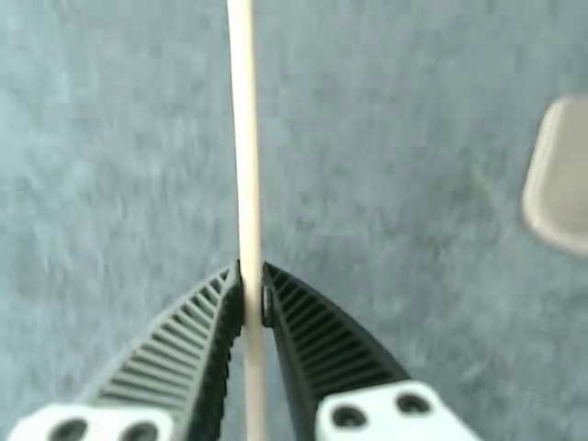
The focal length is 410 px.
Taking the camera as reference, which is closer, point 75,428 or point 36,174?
point 75,428

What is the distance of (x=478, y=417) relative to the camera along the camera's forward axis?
16.1 centimetres

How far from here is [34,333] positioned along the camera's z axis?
15.9cm

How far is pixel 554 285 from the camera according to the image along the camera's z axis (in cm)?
17.6

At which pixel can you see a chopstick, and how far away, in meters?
(243, 138), 0.110 meters

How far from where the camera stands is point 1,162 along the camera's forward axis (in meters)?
0.18

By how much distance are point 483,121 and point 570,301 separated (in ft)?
0.28

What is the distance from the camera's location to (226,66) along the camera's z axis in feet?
0.63

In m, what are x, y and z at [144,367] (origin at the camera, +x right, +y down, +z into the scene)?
(-0.030, 0.029, 0.085)

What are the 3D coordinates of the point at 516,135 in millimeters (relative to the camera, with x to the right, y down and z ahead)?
(103, -40, 193)

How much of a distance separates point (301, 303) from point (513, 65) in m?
0.17

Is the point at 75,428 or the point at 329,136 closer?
the point at 75,428

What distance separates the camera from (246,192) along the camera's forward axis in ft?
0.37

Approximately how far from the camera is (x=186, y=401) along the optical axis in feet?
0.25

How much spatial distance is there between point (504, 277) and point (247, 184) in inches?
4.88

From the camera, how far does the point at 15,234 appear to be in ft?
0.55

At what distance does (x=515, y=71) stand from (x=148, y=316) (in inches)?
7.94
